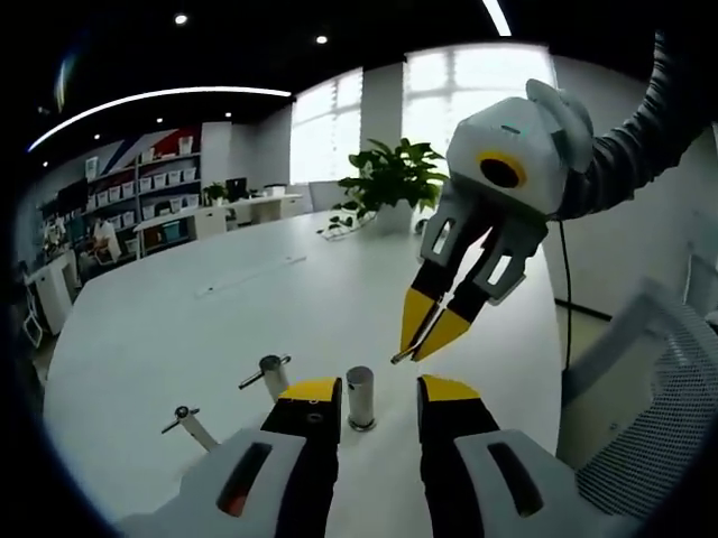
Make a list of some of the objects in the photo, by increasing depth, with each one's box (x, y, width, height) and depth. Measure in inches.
silver metal cylinder: [346, 367, 30, 65]; 6.1 in
silver metal cylinder: [259, 355, 29, 47]; 6.2 in
green potted plant: [326, 138, 122, 95]; 30.5 in
green potted plant: [202, 182, 26, 24]; 99.3 in
white storage bin: [183, 167, 13, 16]; 132.7 in
white storage bin: [185, 194, 15, 14]; 139.5 in

